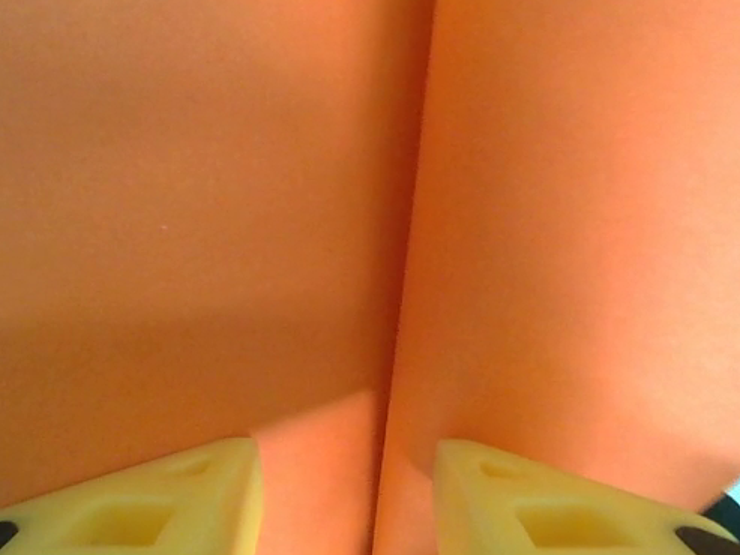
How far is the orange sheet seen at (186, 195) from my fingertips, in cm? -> 5.1 cm
